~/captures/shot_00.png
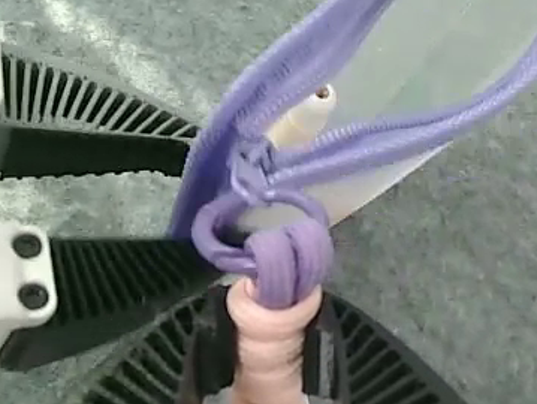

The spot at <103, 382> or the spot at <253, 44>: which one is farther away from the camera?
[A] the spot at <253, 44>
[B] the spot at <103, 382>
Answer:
A
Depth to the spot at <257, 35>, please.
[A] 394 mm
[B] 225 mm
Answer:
A
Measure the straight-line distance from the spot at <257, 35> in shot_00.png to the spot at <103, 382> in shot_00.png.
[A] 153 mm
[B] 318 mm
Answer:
B
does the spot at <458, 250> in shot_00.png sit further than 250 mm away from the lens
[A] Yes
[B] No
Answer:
A
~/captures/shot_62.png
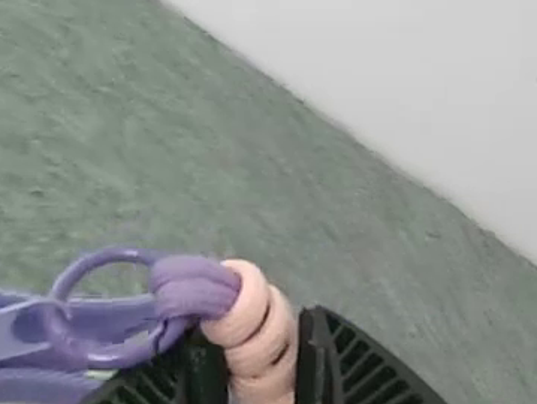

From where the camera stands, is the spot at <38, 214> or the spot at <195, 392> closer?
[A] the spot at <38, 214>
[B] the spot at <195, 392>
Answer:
B
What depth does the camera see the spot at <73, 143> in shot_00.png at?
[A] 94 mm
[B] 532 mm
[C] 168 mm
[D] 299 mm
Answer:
C
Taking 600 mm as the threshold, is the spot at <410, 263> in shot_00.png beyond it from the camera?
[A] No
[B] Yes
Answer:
A
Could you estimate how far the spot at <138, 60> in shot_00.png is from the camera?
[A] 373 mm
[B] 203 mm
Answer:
A
